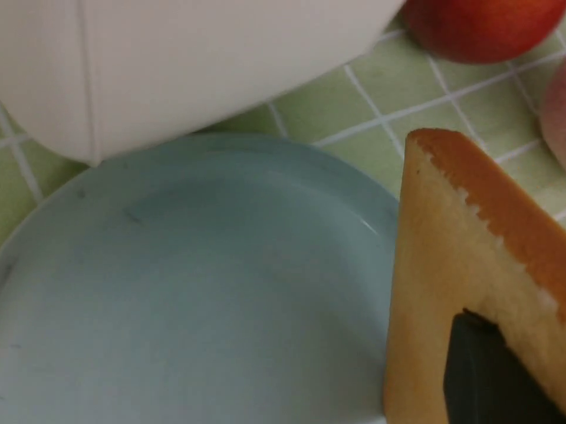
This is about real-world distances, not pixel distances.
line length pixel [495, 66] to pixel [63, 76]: 240 mm
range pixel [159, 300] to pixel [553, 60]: 265 mm
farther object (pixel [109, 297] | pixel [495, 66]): Pixel [495, 66]
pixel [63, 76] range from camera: 129 mm
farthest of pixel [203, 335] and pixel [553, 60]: Pixel [553, 60]
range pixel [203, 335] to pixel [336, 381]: 56 mm
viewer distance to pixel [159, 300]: 196 mm
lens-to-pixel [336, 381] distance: 210 mm
